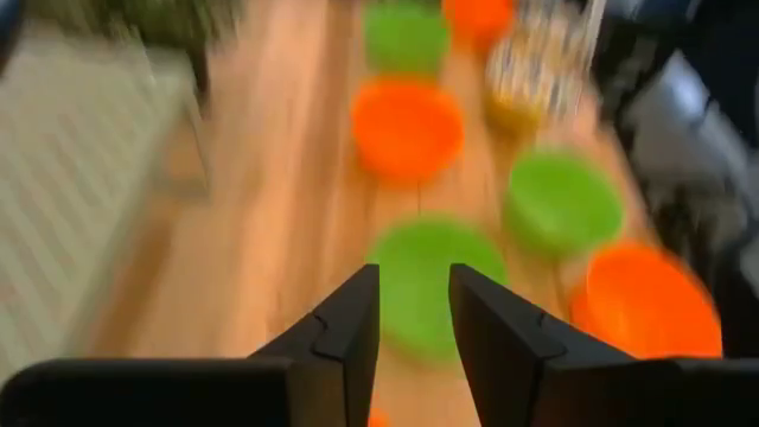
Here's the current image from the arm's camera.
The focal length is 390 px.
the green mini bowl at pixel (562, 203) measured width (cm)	11.9
